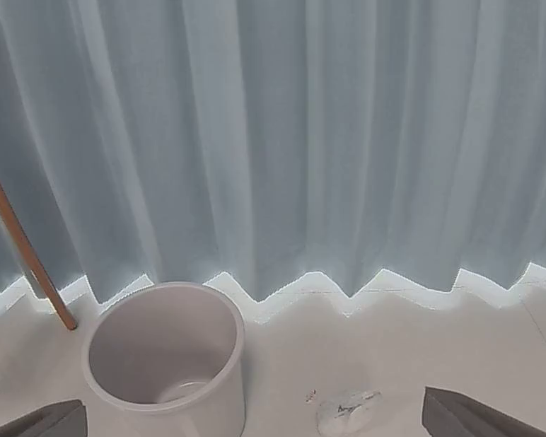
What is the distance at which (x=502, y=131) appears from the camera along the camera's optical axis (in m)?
0.613

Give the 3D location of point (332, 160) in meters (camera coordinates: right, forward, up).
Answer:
(0.115, 0.702, 0.112)

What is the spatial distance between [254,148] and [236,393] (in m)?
0.428

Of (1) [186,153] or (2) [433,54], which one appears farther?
(1) [186,153]

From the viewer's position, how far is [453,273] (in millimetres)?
798

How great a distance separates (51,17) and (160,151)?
334 mm

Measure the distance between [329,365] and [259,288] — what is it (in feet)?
0.791

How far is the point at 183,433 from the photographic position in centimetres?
43.7

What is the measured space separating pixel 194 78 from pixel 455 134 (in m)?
0.473

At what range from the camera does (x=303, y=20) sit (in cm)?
56.2

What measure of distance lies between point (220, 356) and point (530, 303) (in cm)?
73.9

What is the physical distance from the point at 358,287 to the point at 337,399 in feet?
1.016

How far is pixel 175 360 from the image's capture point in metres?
0.620

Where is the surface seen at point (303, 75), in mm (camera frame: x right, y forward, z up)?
(53, 611, 248)

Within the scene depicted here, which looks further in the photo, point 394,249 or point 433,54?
point 394,249

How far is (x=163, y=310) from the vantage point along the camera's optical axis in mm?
565

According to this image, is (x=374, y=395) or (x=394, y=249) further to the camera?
(x=394, y=249)

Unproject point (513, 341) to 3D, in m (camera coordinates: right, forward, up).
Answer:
(0.522, 0.687, -0.263)

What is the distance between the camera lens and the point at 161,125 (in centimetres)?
67.8

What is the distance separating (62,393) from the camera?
0.604 meters

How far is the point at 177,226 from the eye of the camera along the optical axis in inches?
30.95
